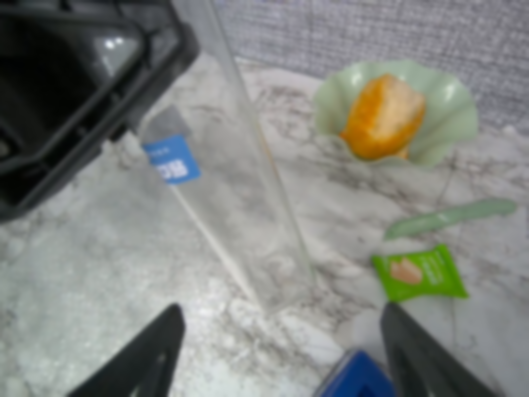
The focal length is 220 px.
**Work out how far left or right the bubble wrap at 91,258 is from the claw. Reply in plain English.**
I'd say 28.8 centimeters to the left.

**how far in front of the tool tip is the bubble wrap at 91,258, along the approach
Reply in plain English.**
About 19.4 centimeters along the axis.

